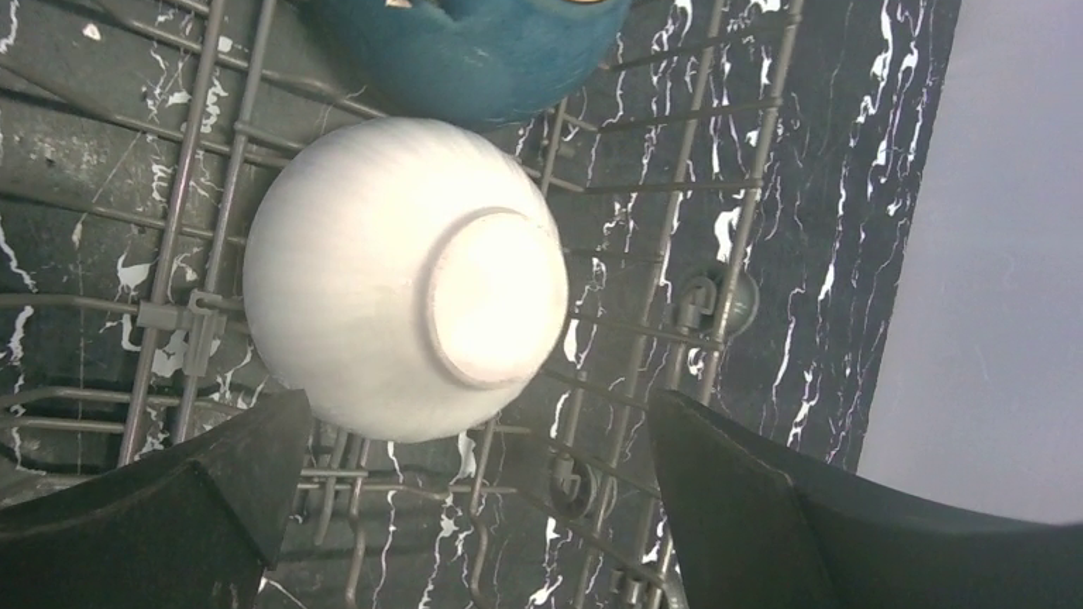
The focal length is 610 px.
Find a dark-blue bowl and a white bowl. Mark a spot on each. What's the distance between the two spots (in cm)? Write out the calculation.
Dark-blue bowl: pixel (474, 59), depth ≈ 19.4 cm
White bowl: pixel (408, 278), depth ≈ 17.2 cm
Difference in the image plane ≈ 7.3 cm
Depth difference = 19.4 − 17.2 = 2.2 cm
Straight-line distance = √(difference in the image plane² + depth difference²) = √(7.3² + 2.2²) = 7.6 cm
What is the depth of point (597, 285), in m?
0.31
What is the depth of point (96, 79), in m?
0.18
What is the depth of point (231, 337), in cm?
22.0
